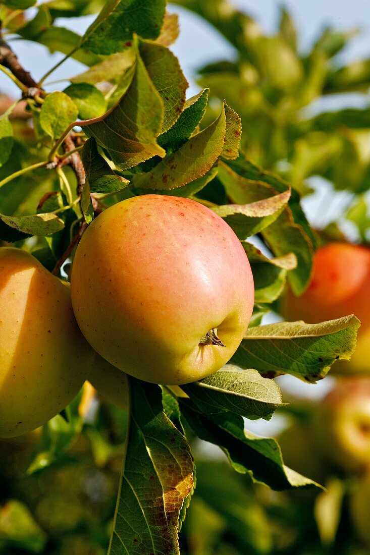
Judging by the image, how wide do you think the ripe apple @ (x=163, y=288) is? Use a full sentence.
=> The ripe apple @ (x=163, y=288) is roughly 71 mm across.
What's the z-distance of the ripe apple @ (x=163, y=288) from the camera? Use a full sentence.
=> The ripe apple @ (x=163, y=288) appears at a camera distance of 320 mm.
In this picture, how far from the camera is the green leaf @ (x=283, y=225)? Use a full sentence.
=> The green leaf @ (x=283, y=225) appears at a camera distance of 436 mm.
